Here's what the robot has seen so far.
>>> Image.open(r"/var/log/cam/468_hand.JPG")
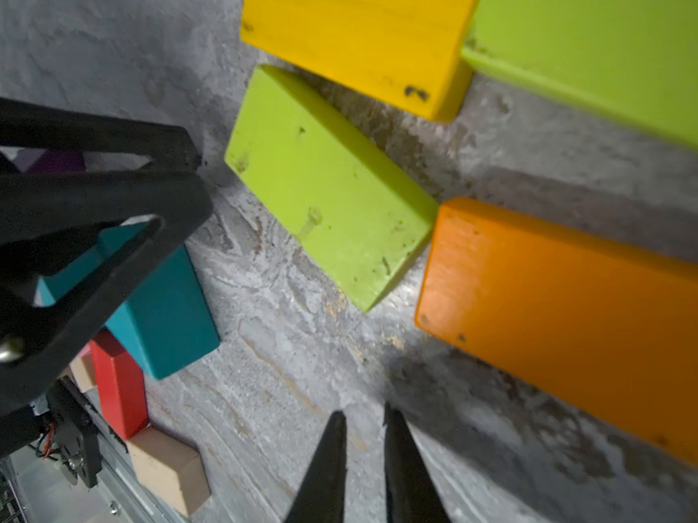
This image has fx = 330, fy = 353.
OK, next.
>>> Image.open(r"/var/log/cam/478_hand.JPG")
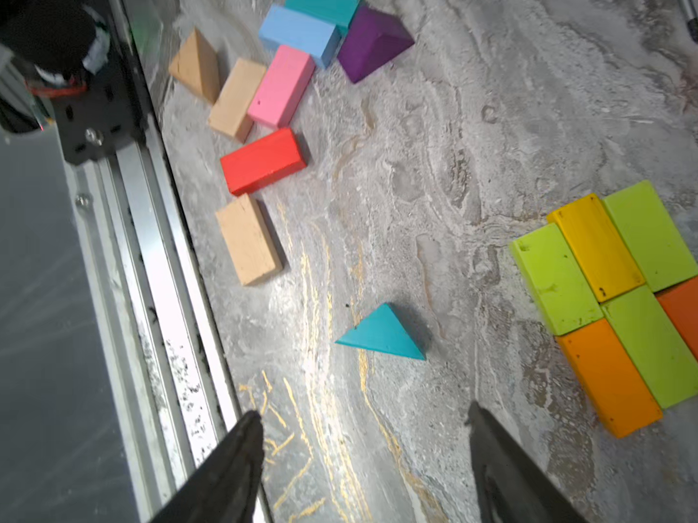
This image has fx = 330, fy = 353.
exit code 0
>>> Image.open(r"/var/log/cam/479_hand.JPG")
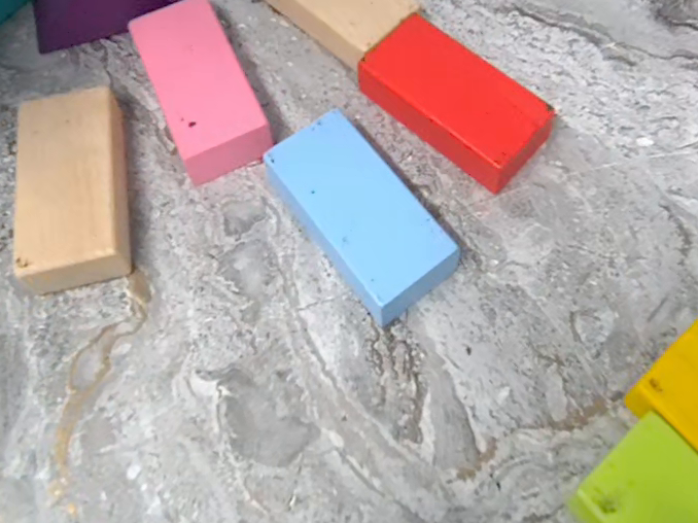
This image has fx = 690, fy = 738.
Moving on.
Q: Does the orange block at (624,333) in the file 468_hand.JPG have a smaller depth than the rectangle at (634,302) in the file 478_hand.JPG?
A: yes
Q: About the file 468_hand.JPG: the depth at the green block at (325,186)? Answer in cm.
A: 8.0 cm
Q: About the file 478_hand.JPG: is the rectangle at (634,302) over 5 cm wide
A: no
